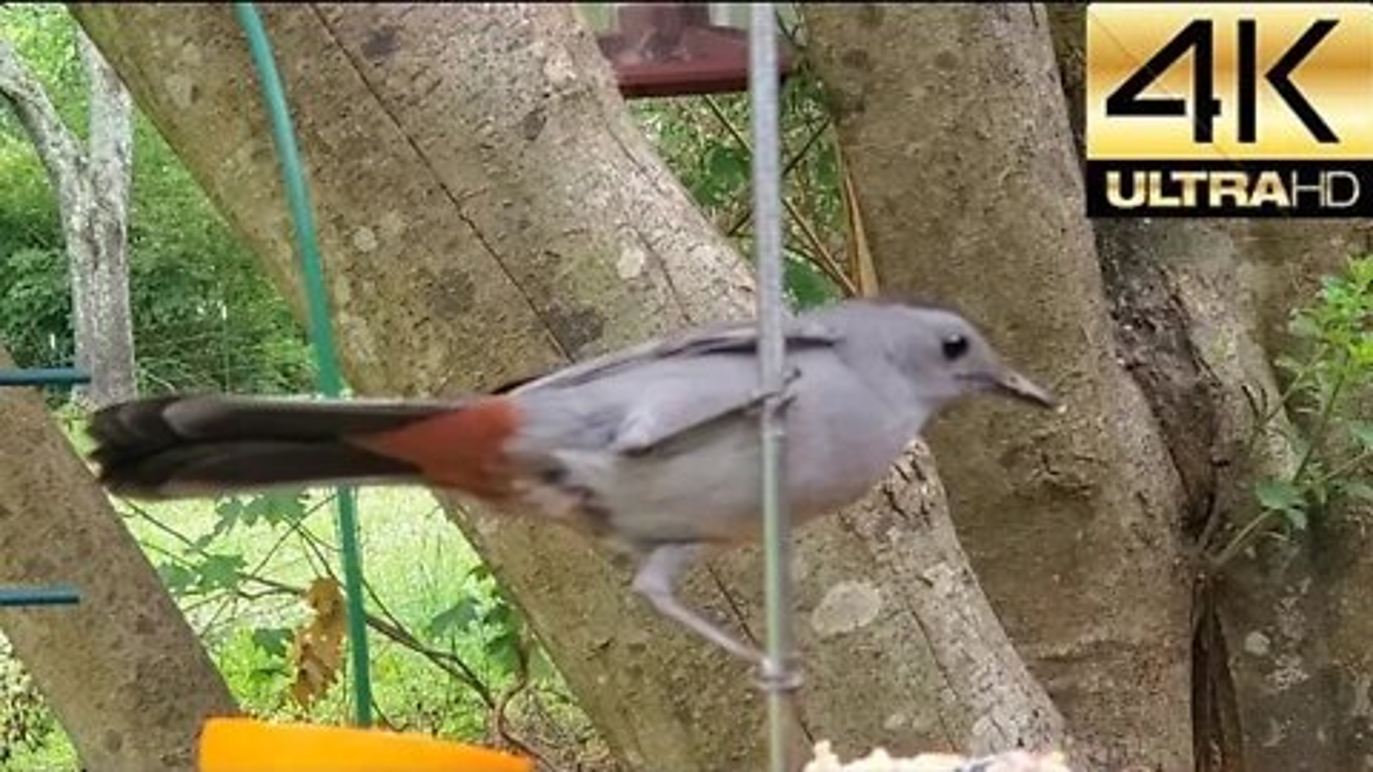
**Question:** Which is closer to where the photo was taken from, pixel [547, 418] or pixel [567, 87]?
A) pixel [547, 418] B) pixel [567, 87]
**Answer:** A

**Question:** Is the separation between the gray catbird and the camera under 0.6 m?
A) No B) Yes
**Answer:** A

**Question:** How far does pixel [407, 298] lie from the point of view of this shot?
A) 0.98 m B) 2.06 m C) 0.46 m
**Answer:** A

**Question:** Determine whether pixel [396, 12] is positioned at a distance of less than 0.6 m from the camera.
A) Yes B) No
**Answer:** B

